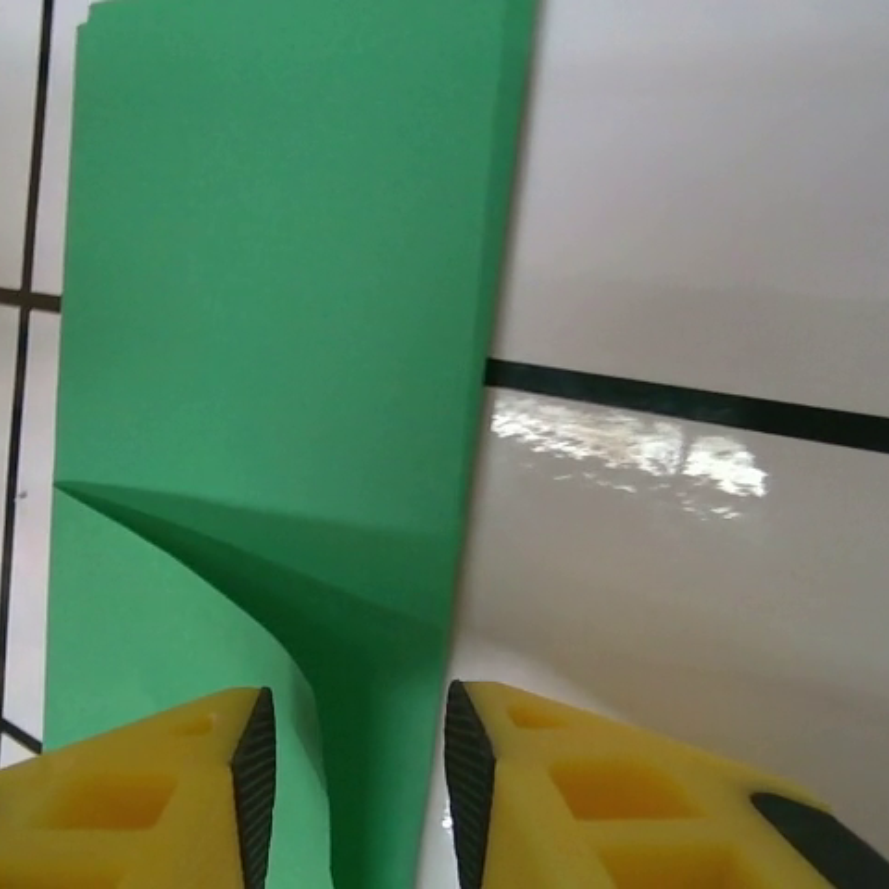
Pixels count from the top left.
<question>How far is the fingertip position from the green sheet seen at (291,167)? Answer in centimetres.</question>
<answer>8.6 cm.</answer>
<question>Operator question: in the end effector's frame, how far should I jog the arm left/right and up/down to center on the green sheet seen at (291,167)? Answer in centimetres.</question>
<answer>Left 1.1 cm / up 6.1 cm.</answer>
